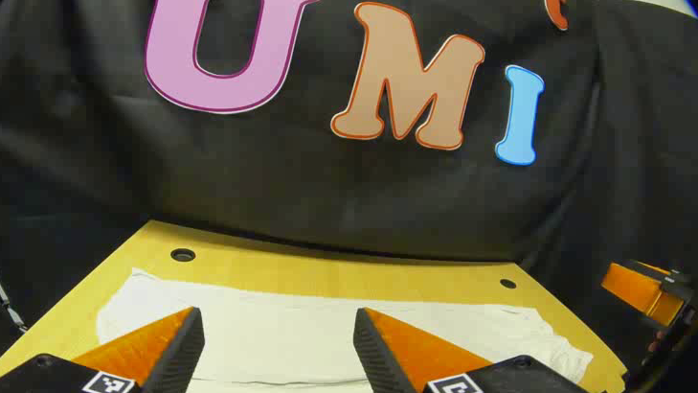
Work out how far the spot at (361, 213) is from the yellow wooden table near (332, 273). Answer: 15.6cm.
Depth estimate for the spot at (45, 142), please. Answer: 37.5cm.
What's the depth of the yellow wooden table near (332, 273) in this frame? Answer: 62.3cm.
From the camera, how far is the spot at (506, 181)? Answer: 69.4cm.
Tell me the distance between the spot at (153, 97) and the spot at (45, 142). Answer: 27.5cm.
